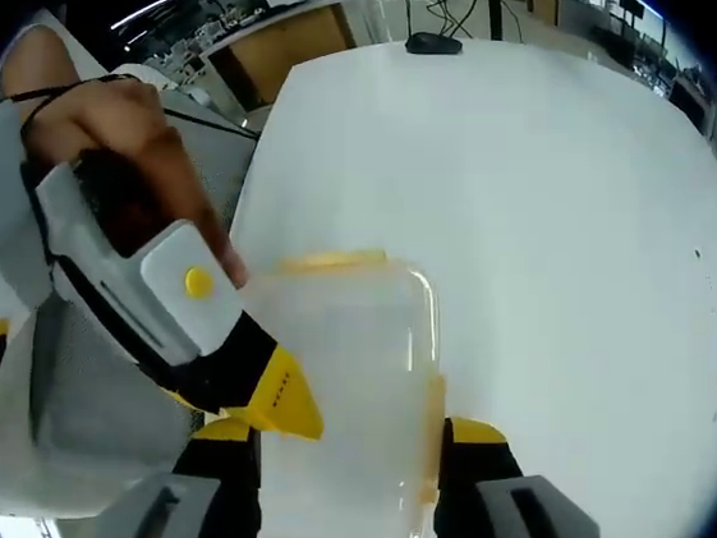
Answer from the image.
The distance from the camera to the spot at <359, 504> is 0.141 metres.
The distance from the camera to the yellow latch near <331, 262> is 0.221 metres.
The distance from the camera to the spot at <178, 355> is 0.063 metres.
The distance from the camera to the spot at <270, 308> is 0.221 metres.
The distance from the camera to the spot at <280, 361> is 0.094 metres.
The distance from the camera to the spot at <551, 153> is 0.217 metres.
